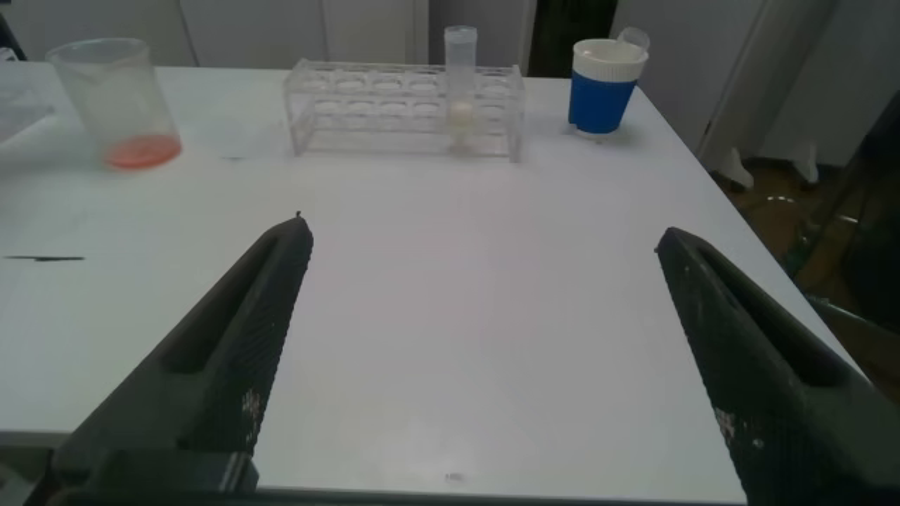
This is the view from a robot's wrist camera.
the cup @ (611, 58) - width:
7 cm
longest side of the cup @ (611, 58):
10 cm
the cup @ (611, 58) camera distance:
50 cm
